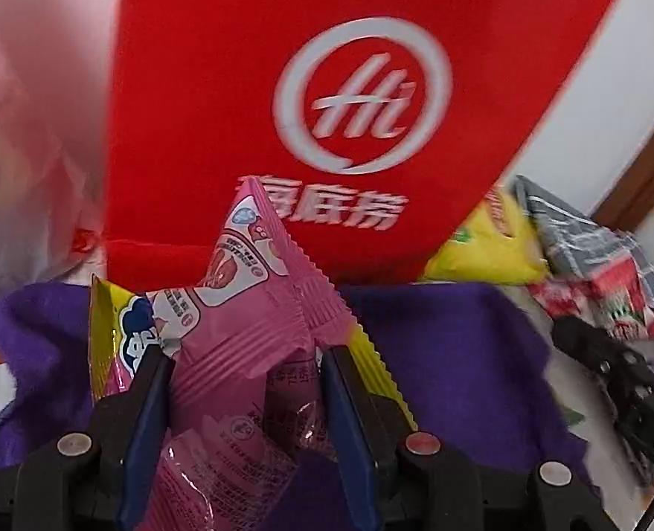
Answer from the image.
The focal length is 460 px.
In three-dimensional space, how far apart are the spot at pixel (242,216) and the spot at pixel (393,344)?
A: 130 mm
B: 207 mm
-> B
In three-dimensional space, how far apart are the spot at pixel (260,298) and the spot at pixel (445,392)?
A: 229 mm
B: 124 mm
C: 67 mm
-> A
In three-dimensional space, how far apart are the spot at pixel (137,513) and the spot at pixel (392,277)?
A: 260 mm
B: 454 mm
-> A
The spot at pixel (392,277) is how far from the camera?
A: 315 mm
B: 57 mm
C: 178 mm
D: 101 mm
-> A
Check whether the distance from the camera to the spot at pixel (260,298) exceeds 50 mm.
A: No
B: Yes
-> B
